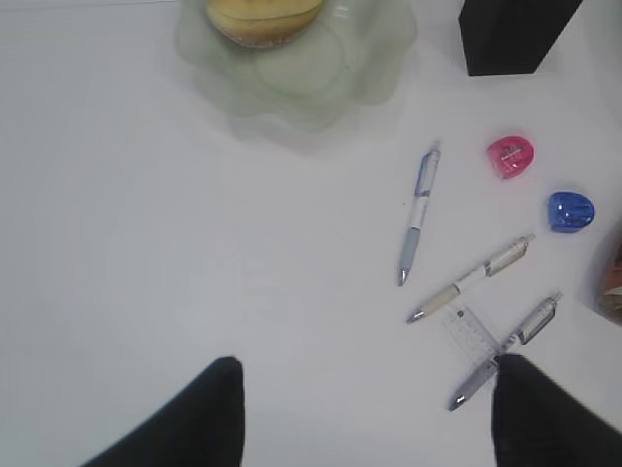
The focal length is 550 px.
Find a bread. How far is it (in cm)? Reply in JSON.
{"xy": [254, 22], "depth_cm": 49.4}
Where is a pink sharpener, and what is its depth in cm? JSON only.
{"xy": [510, 153], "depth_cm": 52.7}
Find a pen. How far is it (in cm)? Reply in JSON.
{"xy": [429, 165], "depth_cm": 52.3}
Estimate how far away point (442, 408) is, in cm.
47.0
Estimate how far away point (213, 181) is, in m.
0.507
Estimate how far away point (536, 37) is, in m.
0.512
